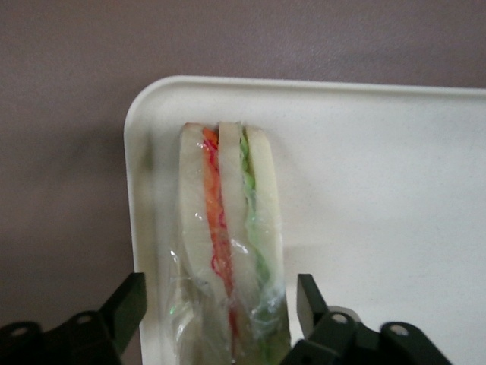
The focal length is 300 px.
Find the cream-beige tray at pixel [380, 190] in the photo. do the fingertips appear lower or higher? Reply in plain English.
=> The fingertips are lower in the photo.
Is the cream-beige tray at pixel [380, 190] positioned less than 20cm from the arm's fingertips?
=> Yes
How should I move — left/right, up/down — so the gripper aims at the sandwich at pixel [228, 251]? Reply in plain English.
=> 0.5cm right and 2.9cm up.
